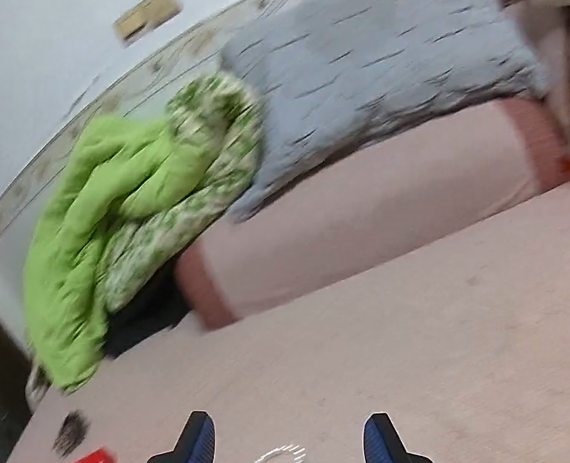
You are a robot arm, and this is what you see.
From the camera's viewpoint, the closer of the point at [442, 151] and the point at [416, 431] is the point at [416, 431].
The scene depth at the point at [83, 285] is 0.790 m.
In camera coordinates, the point at [15, 420] has a depth of 0.975 m.
The depth of the point at [441, 351] is 0.385 m.
The distance from the camera to the point at [7, 365] is 1.057 m.
The estimated depth of the point at [463, 308] from the camera is 0.430 m.
The distance from the point at [416, 431] to the point at [442, 151] is 0.483 m.
